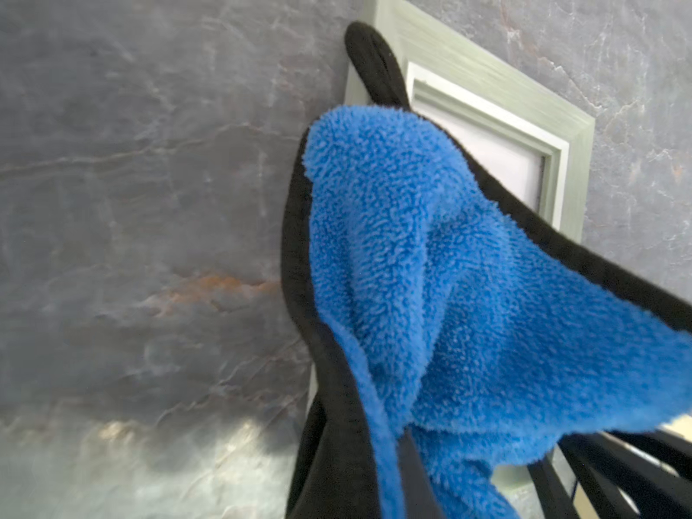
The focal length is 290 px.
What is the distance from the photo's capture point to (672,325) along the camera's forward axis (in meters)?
0.063

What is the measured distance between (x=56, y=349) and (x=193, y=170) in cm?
6.4

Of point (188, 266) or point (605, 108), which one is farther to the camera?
point (605, 108)

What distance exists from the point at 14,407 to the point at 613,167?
32.8 centimetres

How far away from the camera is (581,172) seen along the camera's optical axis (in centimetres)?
17.7

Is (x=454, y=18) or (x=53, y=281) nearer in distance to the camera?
(x=53, y=281)

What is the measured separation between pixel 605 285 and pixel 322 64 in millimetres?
116

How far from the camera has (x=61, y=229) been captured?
0.087 metres

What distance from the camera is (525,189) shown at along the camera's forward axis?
0.162m

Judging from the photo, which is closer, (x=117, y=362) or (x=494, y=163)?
(x=117, y=362)

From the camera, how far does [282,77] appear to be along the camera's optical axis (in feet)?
0.355

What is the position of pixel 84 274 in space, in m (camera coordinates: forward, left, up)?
(0.090, 0.079, -0.004)

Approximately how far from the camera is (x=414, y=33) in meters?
0.116

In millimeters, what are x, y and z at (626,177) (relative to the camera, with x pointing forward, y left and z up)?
(212, -212, 59)

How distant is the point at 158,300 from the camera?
0.322 feet

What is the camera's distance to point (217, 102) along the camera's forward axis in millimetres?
100

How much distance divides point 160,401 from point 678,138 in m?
0.411

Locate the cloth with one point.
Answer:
[432, 292]
